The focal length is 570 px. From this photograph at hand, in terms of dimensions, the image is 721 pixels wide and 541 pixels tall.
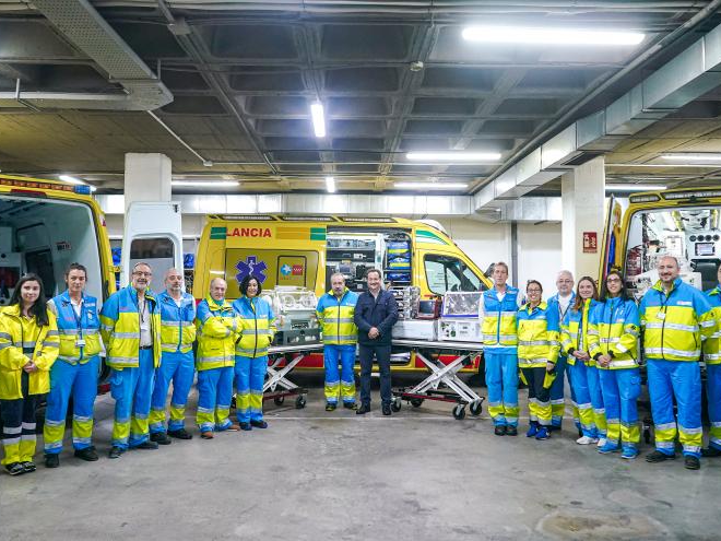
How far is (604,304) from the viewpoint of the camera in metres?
5.13

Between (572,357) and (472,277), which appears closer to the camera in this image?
(572,357)

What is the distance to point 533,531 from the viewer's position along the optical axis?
3.38 metres

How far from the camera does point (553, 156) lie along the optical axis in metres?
9.60

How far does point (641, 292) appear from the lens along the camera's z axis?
20.4ft

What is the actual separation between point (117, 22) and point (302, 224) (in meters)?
4.00

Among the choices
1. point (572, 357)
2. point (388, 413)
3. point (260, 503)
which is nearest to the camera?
point (260, 503)

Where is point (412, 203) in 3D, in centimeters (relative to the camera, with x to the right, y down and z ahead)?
(133, -170, 1451)

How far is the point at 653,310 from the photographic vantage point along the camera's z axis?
4786 mm

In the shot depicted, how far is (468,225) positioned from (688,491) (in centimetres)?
1218

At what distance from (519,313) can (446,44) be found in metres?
3.02

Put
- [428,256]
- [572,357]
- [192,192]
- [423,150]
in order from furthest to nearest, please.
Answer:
[192,192] > [423,150] > [428,256] > [572,357]

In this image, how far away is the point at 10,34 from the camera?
5997mm

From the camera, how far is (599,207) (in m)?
10.2

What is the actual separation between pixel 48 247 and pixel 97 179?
695 centimetres

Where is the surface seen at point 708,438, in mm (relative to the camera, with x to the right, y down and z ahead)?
(3288, 1590, 5377)

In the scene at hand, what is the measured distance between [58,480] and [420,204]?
1138 cm

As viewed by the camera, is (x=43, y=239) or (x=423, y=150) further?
(x=423, y=150)

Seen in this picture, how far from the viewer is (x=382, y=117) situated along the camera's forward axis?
855 centimetres

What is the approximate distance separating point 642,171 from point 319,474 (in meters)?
10.8

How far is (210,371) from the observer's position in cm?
556

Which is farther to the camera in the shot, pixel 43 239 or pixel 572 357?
pixel 43 239

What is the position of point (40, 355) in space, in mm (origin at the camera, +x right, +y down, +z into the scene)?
(-2475, 660, 4398)
